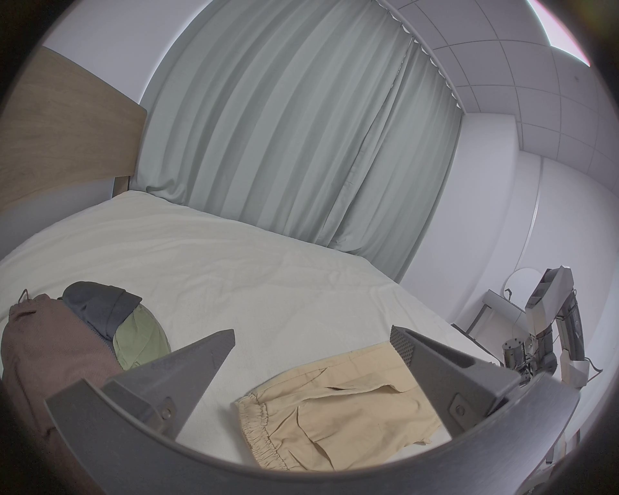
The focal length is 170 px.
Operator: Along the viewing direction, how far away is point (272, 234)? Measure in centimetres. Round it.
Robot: 109 centimetres
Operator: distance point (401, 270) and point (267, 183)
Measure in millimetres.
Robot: 1877 millimetres
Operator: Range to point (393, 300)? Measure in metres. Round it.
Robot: 0.84 metres
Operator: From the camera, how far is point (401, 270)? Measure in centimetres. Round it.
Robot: 198 centimetres
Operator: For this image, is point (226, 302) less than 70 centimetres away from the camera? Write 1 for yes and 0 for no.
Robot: 1
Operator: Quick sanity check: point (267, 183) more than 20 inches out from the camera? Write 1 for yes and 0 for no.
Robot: 1
